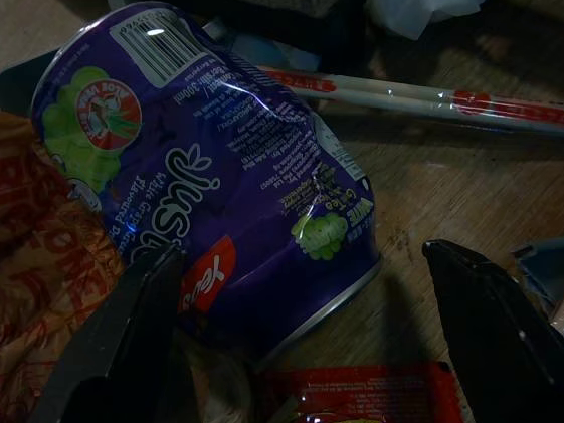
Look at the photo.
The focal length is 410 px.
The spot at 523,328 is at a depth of 71mm.
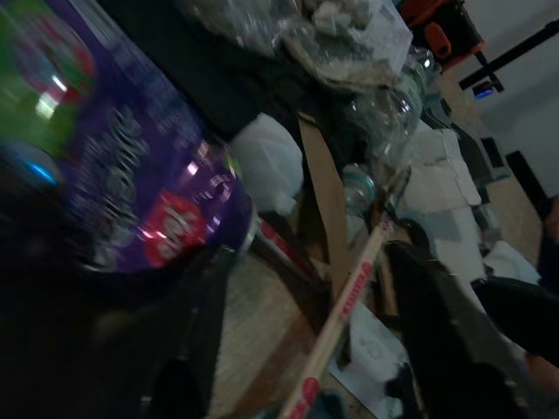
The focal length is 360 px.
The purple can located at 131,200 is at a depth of 92mm.
